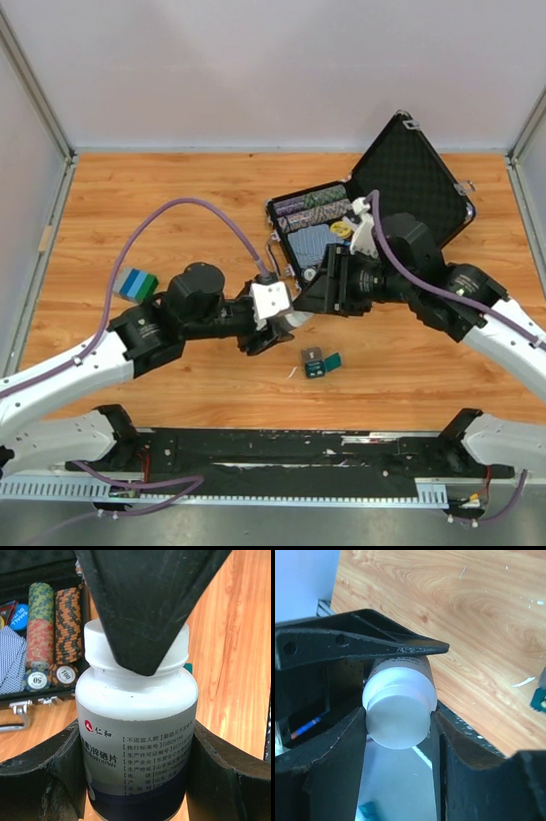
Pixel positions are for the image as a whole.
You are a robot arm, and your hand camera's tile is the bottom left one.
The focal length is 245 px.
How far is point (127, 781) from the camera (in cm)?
9.3
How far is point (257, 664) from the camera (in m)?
0.34
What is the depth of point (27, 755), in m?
0.08
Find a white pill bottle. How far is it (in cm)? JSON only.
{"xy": [136, 711], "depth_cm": 7.9}
